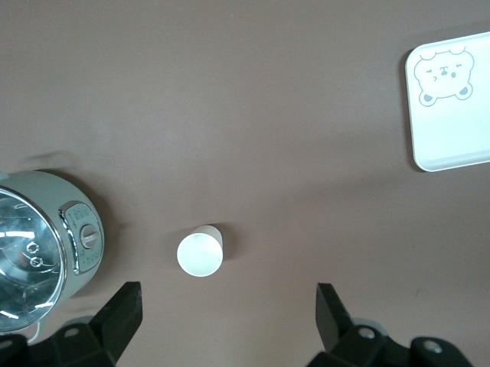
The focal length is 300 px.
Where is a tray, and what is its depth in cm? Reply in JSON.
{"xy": [452, 106], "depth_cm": 52.5}
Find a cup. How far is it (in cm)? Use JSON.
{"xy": [200, 254], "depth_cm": 46.8}
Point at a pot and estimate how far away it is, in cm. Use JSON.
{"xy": [47, 252], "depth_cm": 51.2}
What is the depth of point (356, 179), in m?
0.55
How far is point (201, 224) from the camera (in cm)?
57.2
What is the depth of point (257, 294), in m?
0.59
